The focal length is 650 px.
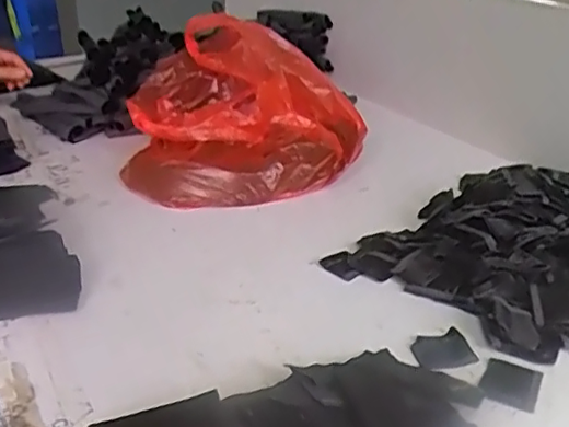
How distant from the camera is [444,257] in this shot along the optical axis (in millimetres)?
735

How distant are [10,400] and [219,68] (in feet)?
2.12

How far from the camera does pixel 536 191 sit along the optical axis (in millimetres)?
778

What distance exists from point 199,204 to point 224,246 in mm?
129

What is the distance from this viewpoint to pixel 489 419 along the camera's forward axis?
1.789ft

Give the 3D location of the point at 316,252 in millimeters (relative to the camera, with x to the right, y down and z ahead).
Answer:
(39, 47, 785)

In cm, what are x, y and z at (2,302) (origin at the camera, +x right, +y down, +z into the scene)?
(-32.1, 10.2, 74.0)

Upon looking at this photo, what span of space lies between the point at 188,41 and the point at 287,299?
23.26 inches

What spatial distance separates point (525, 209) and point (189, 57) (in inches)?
24.68

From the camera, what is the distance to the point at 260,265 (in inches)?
29.95

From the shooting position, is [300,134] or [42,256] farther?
[300,134]

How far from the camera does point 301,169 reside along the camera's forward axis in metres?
0.94

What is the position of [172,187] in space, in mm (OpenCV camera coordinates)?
(-158, -36, 919)

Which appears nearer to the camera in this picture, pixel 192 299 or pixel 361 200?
pixel 192 299

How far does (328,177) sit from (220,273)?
27.2 cm

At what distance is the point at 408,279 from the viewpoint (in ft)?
2.38

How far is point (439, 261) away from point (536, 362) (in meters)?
0.16

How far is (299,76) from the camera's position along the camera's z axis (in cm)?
100.4

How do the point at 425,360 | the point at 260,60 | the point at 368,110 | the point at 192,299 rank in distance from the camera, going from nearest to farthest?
1. the point at 425,360
2. the point at 192,299
3. the point at 260,60
4. the point at 368,110

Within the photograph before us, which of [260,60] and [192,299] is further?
[260,60]

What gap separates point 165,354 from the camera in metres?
0.62

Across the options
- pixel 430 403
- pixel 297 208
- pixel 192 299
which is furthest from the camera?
pixel 297 208

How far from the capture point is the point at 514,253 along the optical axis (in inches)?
27.89
